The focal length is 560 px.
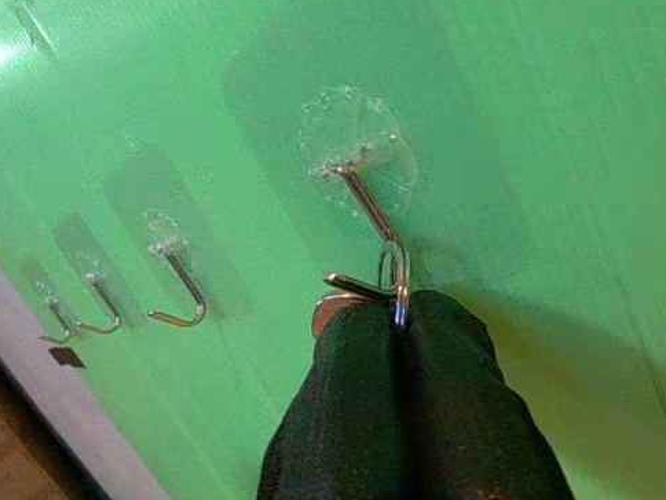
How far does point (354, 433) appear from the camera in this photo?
0.209 feet

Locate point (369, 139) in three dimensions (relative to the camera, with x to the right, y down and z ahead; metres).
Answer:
(0.006, -0.018, 0.093)

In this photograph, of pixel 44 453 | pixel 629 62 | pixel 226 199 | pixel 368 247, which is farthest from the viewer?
pixel 44 453

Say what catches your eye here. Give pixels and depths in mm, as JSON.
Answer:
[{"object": "hooks", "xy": [366, 208], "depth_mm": 99}]

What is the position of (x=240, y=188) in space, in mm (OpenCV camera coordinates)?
(-20, -13, 122)

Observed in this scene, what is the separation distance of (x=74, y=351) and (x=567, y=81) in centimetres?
36.2

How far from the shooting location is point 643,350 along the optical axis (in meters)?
0.082

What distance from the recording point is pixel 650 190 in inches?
2.70

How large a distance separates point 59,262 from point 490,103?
0.768 feet

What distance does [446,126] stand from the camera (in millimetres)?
82

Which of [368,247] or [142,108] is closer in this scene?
[368,247]

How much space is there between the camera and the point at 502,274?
0.090m

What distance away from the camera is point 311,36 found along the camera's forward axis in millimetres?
88

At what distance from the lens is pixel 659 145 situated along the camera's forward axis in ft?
0.214

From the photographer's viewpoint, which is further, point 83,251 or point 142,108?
point 83,251

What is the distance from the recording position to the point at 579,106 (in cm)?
6.8

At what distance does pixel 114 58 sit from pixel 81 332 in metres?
0.215

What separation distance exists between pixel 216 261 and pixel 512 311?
0.270 ft
